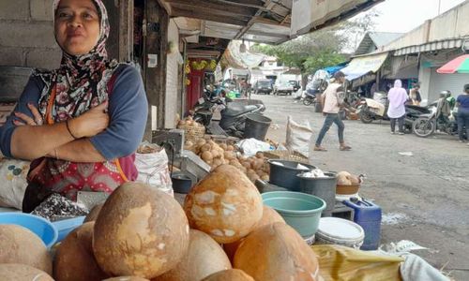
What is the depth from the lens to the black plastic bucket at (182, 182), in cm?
494.5
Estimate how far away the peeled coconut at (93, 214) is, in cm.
120.0
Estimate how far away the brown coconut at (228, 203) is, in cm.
111.6
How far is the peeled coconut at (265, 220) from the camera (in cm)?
121.7
